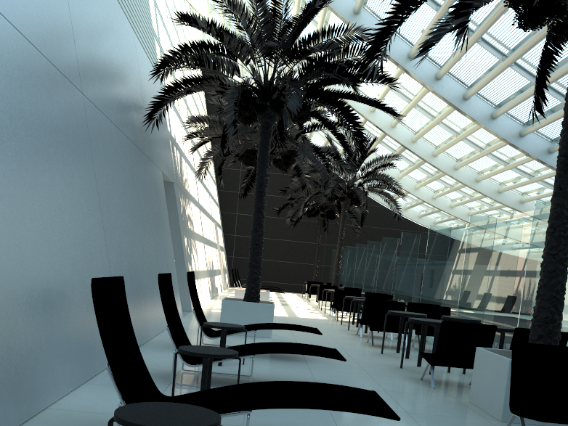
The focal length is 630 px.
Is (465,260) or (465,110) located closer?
(465,260)

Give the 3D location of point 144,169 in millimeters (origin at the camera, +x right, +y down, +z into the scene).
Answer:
(-2569, -779, 12072)

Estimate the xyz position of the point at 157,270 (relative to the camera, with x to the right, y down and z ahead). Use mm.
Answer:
(-2329, 1039, 11646)

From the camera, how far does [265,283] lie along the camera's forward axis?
36.9 m

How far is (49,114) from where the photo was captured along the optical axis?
659cm

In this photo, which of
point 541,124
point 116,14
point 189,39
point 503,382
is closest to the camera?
point 503,382

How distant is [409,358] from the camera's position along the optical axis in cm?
1078

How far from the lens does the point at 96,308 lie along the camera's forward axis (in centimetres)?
390

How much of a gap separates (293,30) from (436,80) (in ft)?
25.9

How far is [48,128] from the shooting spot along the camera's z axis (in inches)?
255

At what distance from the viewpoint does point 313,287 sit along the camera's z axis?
2972cm

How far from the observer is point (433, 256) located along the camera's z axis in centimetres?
1484

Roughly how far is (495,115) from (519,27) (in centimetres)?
1150

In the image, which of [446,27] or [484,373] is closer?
[484,373]

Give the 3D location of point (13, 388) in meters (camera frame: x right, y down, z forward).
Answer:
(-1.96, 1.25, 4.40)

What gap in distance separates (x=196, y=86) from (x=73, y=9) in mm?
5073

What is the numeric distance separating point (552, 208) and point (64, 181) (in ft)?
16.8

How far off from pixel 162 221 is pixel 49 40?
649cm

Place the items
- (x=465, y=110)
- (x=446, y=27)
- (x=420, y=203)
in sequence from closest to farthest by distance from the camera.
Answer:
(x=446, y=27) → (x=465, y=110) → (x=420, y=203)

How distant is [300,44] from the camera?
1257 cm

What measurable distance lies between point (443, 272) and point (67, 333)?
1066 cm

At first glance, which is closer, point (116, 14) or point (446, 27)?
point (446, 27)

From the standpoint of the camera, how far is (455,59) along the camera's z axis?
56.5 feet
